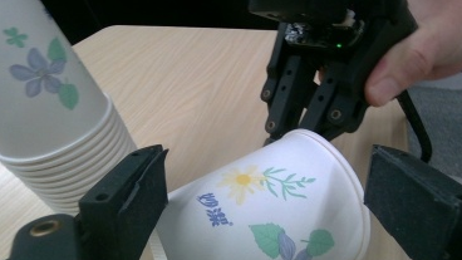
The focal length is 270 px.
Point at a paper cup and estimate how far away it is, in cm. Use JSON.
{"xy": [263, 226], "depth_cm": 9.6}
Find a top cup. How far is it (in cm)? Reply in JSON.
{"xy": [39, 101], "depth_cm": 13.6}
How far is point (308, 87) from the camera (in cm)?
17.5
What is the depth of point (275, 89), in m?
0.176
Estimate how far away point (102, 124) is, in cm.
16.7
